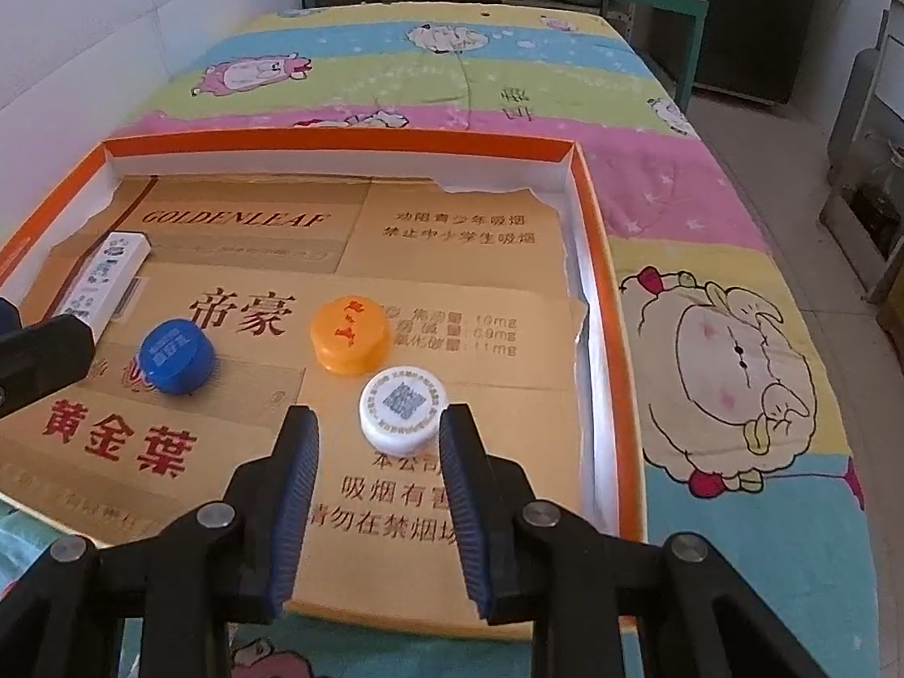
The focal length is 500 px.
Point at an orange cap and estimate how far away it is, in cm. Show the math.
Position in the image: (349, 330)
Opposite edges: (343, 297), (358, 374)
Size in the image = √((358 - 343)² + (374 - 297)²) = 78 px
Real size ≈ 3.1 cm
Depth = focal length × real size / size in the image = 500 × 3.1 / 78 = 19.9 cm
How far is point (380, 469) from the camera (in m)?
0.160
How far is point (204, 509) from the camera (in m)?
0.078
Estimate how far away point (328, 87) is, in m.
0.393
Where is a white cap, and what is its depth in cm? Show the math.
Position in the image: (403, 403)
Opposite edges: (386, 453), (415, 366)
Size in the image = √((415 - 386)² + (453 - 366)²) = 92 px
Real size ≈ 3.1 cm
Depth = focal length × real size / size in the image = 500 × 3.1 / 92 = 16.8 cm
